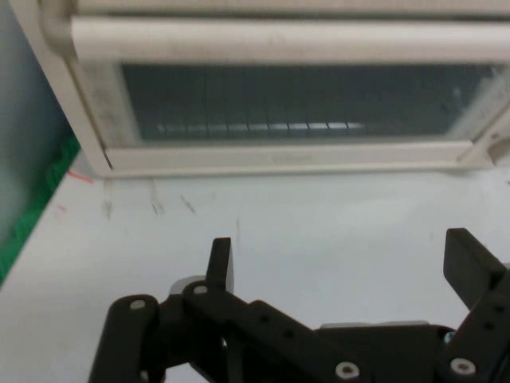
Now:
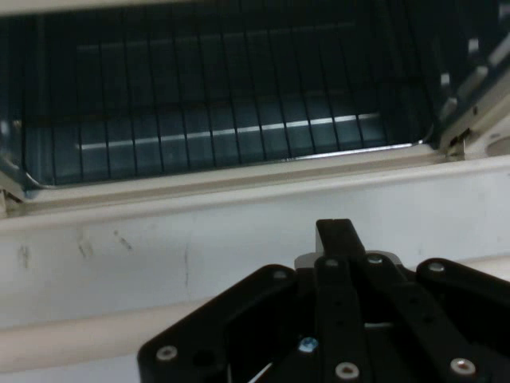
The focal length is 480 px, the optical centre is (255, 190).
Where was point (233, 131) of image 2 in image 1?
[285, 125]
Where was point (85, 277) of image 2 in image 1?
[157, 230]
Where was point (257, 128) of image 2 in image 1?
[305, 126]
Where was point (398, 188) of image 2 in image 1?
[417, 186]
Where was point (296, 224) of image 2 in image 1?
[331, 206]
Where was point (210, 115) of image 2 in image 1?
[268, 112]
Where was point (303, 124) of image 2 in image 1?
[342, 126]
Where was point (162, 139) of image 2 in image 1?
[229, 127]
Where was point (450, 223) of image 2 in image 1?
[460, 217]
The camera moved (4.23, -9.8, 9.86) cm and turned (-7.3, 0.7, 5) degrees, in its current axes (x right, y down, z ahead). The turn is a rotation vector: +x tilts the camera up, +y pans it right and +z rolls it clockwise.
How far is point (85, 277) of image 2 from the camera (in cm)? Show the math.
In image 1: (157, 230)
Lens distortion: small
Corrected for the turn = (157, 230) rotated by (7.3, -0.7, -5) degrees = (152, 177)
Parallax in y = 177 - 277 = -100 px
Pixels from centre = 177 - 190 = -13 px
Depth = (focal length · move down - pixels from centre · move ahead) / parallax = (480 · (-9.8) - (-13) · 9.86) / (-100) = (-4704 - (-128.18)) / (-100) = -4575.82 / (-100) = 45.8 cm
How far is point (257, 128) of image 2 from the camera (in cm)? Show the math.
In image 1: (305, 126)
Lens distortion: small
Corrected for the turn = (305, 126) rotated by (7.3, -0.7, -5) degrees = (292, 59)
Parallax in y = 59 - 128 = -69 px
Pixels from centre = 59 - 190 = -131 px
Depth = (focal length · move down - pixels from centre · move ahead) / parallax = (480 · (-9.8) - (-131) · 9.86) / (-69) = (-4704 - (-1291.66)) / (-69) = -3412.34 / (-69) = 49.5 cm
